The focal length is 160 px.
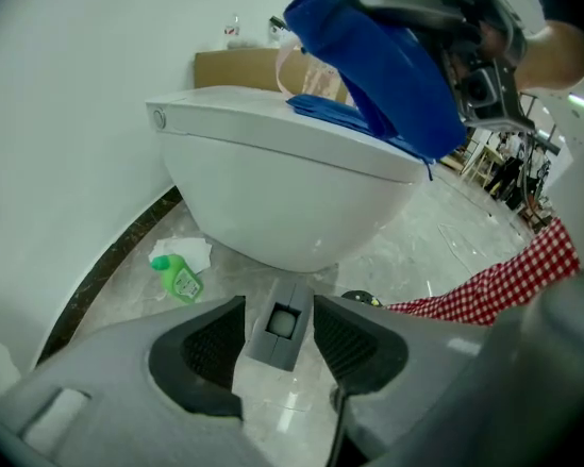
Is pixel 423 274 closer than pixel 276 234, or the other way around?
pixel 276 234

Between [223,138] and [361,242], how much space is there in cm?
38.4

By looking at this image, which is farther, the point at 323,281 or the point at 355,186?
the point at 323,281

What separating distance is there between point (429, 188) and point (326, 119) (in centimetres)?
151.6

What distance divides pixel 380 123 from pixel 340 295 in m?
0.55

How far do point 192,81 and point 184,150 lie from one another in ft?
1.78

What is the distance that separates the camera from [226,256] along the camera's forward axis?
0.58 meters

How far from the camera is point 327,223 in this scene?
1.111 ft

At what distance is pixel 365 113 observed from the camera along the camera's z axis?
11.0cm

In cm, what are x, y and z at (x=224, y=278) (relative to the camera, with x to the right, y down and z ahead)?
(-23.3, 16.1, 53.2)

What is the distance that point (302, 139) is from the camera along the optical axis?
0.689 feet

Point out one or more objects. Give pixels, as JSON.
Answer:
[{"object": "cloth", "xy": [373, 56]}]

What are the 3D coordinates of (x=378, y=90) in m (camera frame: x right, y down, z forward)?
(0.062, -0.098, 0.080)

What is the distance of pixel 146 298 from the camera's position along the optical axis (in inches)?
16.58

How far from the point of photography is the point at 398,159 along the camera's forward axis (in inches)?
7.79

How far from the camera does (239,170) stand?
11.42 inches

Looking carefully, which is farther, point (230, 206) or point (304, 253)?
point (304, 253)

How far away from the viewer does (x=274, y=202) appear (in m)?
0.33
